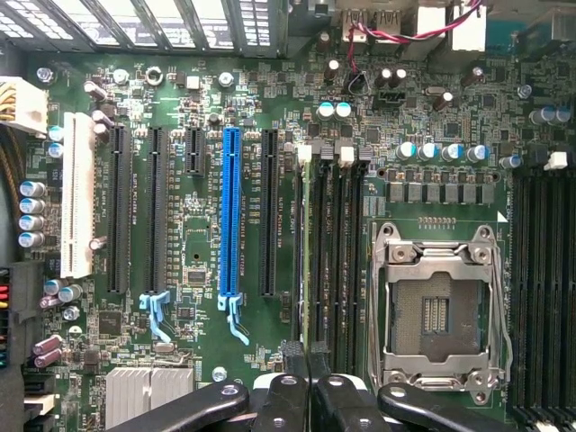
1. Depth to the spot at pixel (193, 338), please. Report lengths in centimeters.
19.9 centimeters
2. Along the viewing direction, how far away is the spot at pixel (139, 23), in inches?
6.9 inches
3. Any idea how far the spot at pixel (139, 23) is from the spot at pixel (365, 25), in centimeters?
11.7 centimeters
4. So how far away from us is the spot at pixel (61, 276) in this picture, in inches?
7.2 inches
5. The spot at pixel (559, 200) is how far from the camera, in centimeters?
20.3 centimeters
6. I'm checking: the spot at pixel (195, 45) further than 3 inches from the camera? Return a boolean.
true
